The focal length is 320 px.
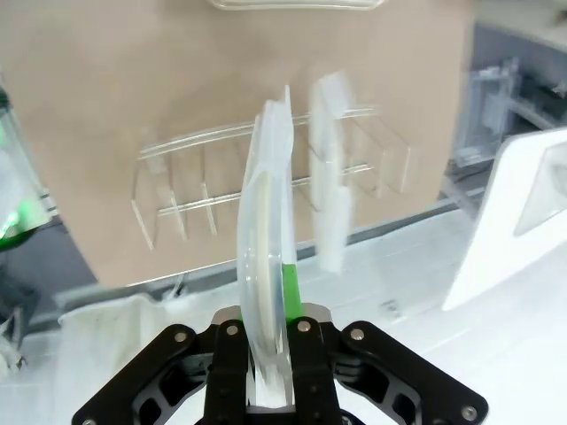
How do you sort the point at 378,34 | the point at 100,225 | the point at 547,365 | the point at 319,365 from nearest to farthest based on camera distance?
the point at 319,365, the point at 378,34, the point at 100,225, the point at 547,365

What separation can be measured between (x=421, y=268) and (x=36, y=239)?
2137mm

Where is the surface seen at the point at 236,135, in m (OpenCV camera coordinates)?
(-0.060, -0.099, 0.371)

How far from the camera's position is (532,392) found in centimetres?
97.6

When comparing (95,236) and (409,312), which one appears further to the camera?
(409,312)

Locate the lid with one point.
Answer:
(267, 177)

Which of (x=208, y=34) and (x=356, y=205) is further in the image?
(x=356, y=205)

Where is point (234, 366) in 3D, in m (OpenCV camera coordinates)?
(-0.016, 0.044, 0.088)

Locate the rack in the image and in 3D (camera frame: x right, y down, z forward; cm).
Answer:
(169, 217), at (-15.9, -0.2, 41.5)

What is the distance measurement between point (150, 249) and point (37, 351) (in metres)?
1.916

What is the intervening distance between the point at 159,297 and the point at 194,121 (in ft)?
5.224

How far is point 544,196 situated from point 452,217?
50.31 inches

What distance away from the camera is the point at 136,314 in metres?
1.589

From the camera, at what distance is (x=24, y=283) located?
145.9 centimetres

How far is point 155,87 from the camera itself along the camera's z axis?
0.310 metres

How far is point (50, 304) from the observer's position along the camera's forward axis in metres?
1.599

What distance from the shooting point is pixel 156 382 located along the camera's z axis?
0.084 metres

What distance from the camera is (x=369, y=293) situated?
161.1cm

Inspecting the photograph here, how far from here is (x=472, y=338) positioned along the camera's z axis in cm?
128.7
